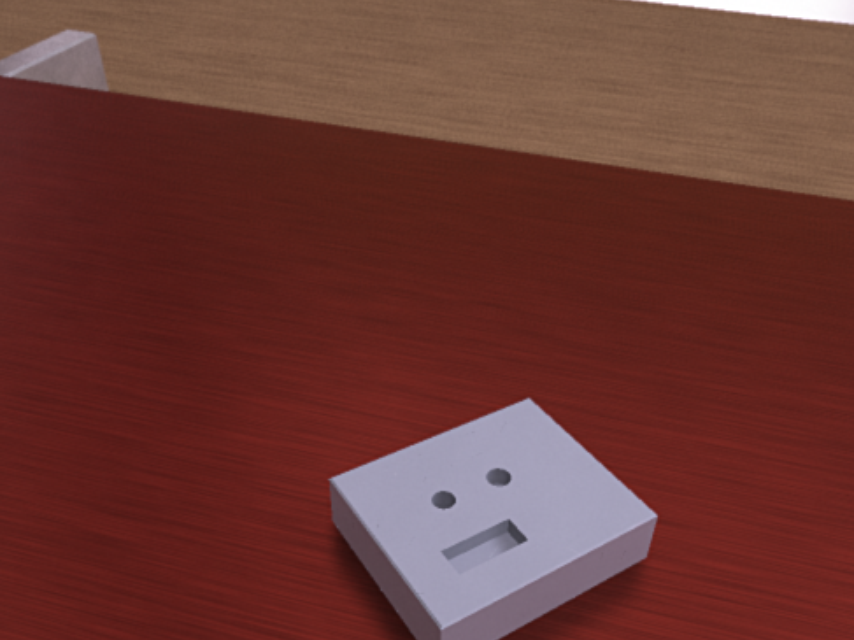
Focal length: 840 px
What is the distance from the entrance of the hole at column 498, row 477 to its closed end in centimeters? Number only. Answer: 0.5
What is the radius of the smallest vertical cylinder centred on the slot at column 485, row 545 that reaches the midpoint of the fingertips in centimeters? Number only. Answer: 6.7
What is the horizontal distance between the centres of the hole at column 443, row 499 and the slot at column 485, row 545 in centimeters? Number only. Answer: 1.7
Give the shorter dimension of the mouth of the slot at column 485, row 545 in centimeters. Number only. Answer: 0.8
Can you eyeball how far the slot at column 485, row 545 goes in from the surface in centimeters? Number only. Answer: 0.5
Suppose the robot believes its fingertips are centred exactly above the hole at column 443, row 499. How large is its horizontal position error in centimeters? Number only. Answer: 8.1
